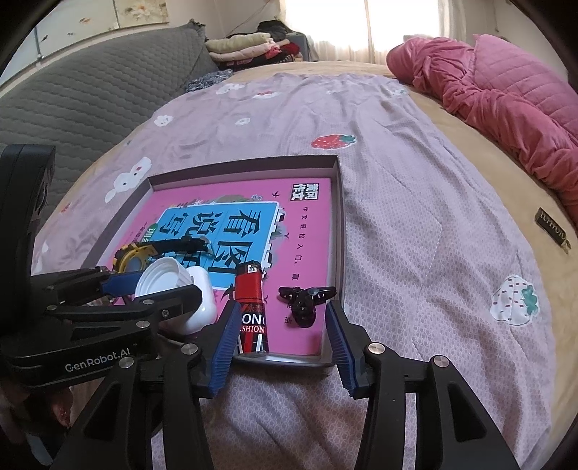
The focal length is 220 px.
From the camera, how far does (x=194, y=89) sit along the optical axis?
1.016 meters

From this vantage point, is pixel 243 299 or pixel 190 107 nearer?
pixel 243 299

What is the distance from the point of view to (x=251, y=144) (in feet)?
1.200

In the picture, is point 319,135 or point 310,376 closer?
point 310,376

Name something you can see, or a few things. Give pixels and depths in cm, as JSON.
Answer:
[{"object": "black hair clip", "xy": [305, 302], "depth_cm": 15.0}, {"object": "white rounded case", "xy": [207, 299], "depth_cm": 16.0}]

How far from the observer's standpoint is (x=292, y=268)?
18.9 centimetres

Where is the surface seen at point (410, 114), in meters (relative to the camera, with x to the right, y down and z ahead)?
(0.275, -0.294, 0.369)

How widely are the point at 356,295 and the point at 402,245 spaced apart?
73 millimetres

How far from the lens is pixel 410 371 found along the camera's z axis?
65 mm

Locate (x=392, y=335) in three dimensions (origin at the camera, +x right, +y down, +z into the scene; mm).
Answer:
(77, 63, 138)

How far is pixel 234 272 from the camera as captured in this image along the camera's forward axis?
0.196 m

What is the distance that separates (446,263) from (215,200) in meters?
0.274

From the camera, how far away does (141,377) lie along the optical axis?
0.187 ft

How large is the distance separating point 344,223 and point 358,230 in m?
0.044

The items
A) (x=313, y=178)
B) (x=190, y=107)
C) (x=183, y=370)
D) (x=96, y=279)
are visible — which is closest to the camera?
(x=183, y=370)

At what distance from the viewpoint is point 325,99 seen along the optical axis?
0.475 meters

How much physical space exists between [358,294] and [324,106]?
0.467 meters

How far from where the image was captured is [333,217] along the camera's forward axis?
0.716ft
